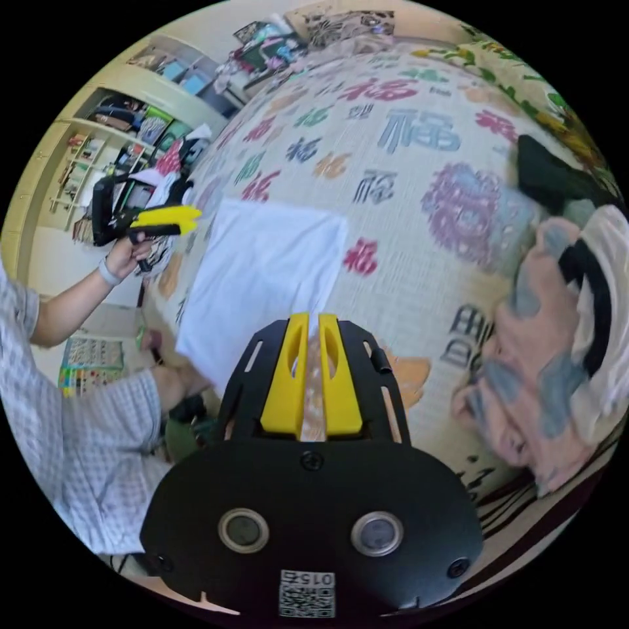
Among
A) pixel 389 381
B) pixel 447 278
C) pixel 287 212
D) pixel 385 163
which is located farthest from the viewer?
pixel 287 212

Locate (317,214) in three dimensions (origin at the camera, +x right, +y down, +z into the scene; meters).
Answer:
(0.006, -0.146, 0.237)

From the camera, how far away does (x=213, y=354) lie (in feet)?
1.039

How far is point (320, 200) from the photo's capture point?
0.778ft

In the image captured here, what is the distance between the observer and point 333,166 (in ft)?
0.760

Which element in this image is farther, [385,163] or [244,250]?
[244,250]

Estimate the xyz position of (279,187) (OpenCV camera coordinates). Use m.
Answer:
(-0.061, -0.233, 0.278)

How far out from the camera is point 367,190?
0.671 ft

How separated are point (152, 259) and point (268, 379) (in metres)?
0.727

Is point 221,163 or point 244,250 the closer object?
point 244,250

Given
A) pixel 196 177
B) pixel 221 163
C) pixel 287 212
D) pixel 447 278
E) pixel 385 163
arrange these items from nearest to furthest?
pixel 447 278 < pixel 385 163 < pixel 287 212 < pixel 221 163 < pixel 196 177

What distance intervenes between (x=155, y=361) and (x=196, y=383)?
1400mm

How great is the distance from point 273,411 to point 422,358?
0.543 ft

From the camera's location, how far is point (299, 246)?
0.245m

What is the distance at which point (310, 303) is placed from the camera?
0.229 m

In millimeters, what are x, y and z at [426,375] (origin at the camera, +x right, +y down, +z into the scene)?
(117, 59, 165)

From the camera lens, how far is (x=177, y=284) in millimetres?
441

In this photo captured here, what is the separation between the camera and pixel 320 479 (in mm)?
39

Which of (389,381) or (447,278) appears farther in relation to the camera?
(447,278)

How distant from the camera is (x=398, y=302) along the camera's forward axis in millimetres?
182

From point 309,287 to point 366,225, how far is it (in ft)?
0.345

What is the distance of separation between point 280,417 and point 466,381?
19.4 cm

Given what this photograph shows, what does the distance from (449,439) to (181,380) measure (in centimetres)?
70.2
